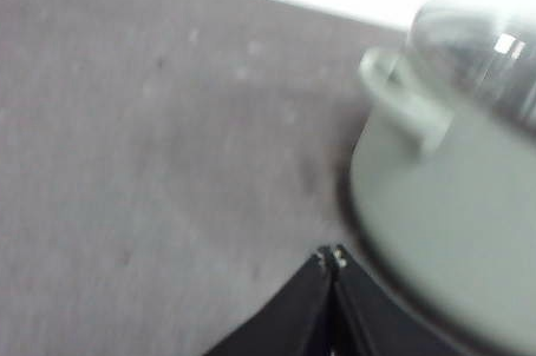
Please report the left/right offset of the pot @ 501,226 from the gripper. It comes to 88 millimetres right.
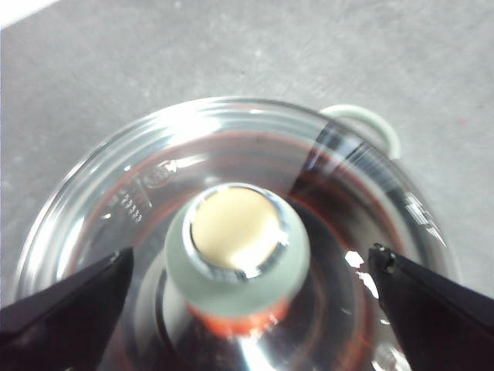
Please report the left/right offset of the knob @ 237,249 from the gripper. It comes to 6 millimetres left.
